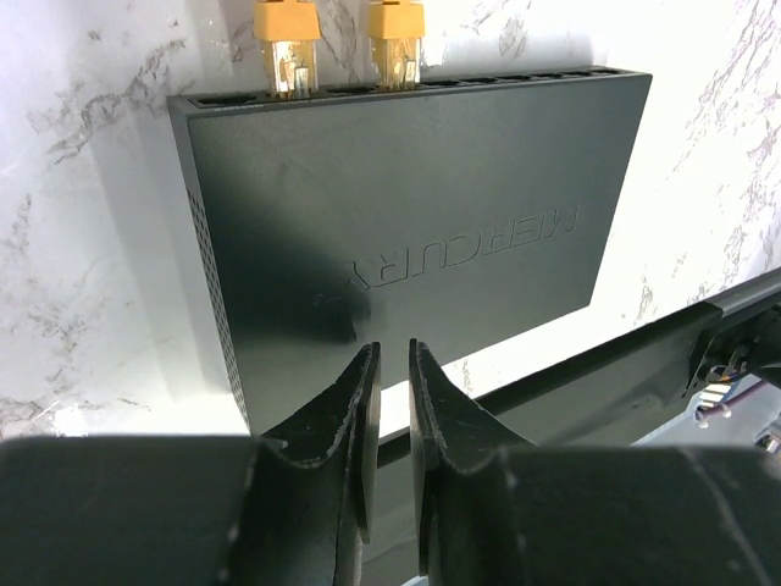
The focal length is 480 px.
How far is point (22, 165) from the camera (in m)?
0.108
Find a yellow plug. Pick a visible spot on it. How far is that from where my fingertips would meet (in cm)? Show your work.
Where the fingertips would meet: pixel (392, 355), depth ≈ 14.9 cm
Yellow plug: pixel (286, 23), depth ≈ 10.8 cm
Ahead = object depth − fingertip depth = 10.8 − 14.9 = -4.1 cm
Right of the fingertips ≈ -2.4 cm
Down from the fingertips ≈ -8.0 cm
Straight-line distance = √(ahead² + right² + down²) = √((-4.1)² + (-2.4)² + (-8.0)²) = 9.3 cm
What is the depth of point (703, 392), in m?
0.455
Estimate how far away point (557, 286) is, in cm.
19.9
